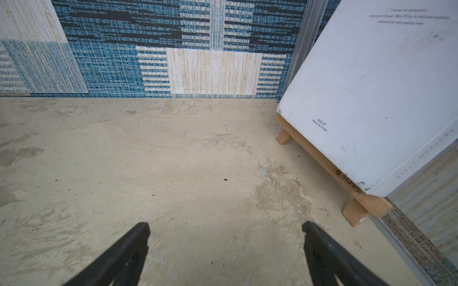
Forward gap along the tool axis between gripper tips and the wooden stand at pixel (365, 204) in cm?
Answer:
7.3cm
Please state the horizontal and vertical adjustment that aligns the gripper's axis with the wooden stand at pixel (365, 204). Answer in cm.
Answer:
right 15.6cm, down 5.3cm
